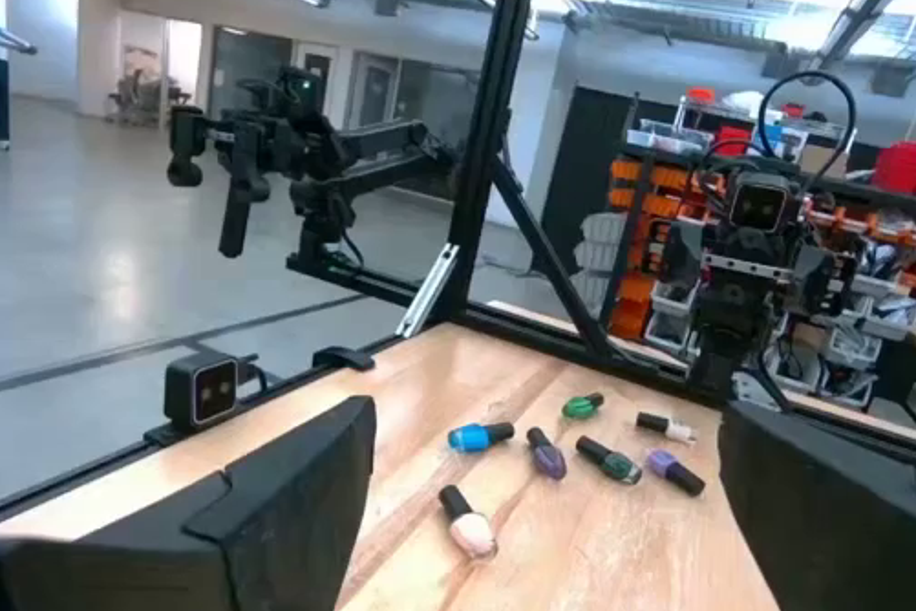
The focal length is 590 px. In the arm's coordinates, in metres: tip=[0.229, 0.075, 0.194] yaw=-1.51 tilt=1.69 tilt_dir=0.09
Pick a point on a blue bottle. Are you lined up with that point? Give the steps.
Blue bottle: at (470, 438)
Where the gripper would land if it went straight down: below the picture
Error right in the picture ~ 0.014 m
Error up in the picture ~ 0.355 m
Picture right, in the arm's axes = (cos(yaw), sin(yaw)) = (cos(-1.51), sin(-1.51)) = (0.061, -0.998)
Picture up, in the arm's axes = (-sin(yaw), cos(yaw)) = (0.998, 0.061)
Move = error right * picture right + error up * picture up = 0.014 * (0.061, -0.998) + 0.355 * (0.998, 0.061) = (0.355, 0.008) m
Goal = tip + move = (0.229, 0.075) + (0.355, 0.008) = (0.584, 0.083) m
Length of the move = sqrt(0.355**2 + 0.008**2) = 0.355 m
Lined up (within 0.02 m)? 0.355 >= 0.02, so no
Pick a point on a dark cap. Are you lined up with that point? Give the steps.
Dark cap: at (454, 502)
Where the gripper would land if it went straight down: below the picture
Error right in the picture ~ 0.006 m
Error up in the picture ~ 0.264 m
Picture right, in the arm's axes = (cos(yaw), sin(yaw)) = (cos(-1.51), sin(-1.51)) = (0.061, -0.998)
Picture up, in the arm's axes = (-sin(yaw), cos(yaw)) = (0.998, 0.061)
Move = error right * picture right + error up * picture up = 0.006 * (0.061, -0.998) + 0.264 * (0.998, 0.061) = (0.264, 0.010) m
Goal = tip + move = (0.229, 0.075) + (0.264, 0.010) = (0.493, 0.085) m
Length of the move = sqrt(0.264**2 + 0.010**2) = 0.264 m
Lined up (within 0.02 m)? 0.264 >= 0.02, so no
